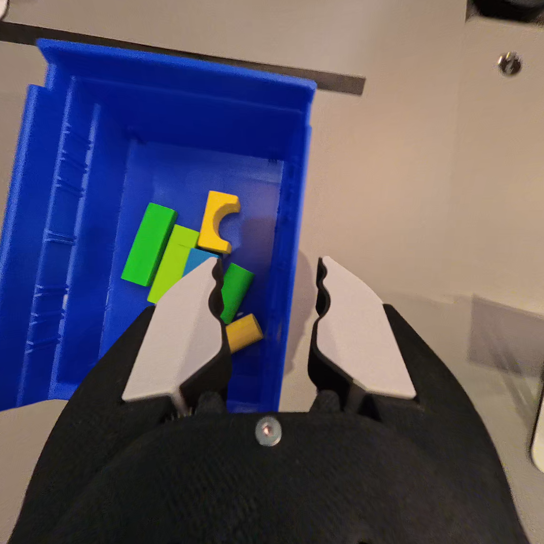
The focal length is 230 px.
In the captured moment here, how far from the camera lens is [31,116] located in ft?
0.55

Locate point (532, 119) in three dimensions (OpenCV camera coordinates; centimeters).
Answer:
(36.5, -21.4, 32.0)

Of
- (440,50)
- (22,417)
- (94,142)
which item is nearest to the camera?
(94,142)

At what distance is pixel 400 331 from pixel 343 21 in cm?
39.9

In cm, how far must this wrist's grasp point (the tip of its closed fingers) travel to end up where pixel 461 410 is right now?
10.9

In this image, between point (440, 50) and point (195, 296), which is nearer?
point (195, 296)

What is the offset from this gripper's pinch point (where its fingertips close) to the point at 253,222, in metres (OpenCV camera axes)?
(-0.021, -0.052, 0.126)

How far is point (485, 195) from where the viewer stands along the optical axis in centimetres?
31.0

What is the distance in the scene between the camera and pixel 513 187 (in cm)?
31.4

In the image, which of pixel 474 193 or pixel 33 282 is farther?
pixel 474 193

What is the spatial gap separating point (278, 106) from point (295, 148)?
36 millimetres

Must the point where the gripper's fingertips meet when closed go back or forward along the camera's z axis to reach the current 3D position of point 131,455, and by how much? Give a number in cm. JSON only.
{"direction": "back", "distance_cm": 9.9}

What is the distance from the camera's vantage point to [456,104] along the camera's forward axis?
290 millimetres

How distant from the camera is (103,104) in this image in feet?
0.72

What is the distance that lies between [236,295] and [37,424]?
0.882 ft

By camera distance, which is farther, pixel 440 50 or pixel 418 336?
pixel 440 50

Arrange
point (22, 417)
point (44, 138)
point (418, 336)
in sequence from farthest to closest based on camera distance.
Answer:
point (22, 417)
point (44, 138)
point (418, 336)

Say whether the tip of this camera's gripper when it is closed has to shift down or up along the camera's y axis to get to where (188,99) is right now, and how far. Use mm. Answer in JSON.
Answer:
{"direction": "up", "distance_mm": 147}

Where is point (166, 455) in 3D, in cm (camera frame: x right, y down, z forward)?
(-2.2, 3.7, 4.7)

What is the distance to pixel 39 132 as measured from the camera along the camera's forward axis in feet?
0.57

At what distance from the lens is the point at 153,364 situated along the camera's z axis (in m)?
0.07

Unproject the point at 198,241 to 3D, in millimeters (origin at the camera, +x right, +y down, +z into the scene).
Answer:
(-76, -32, 238)

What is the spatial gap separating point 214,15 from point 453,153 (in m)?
0.35

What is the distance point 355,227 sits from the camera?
0.917 feet

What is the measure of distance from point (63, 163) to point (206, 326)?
8.75 inches

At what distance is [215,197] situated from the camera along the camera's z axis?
0.24 meters

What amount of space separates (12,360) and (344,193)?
35.0 centimetres
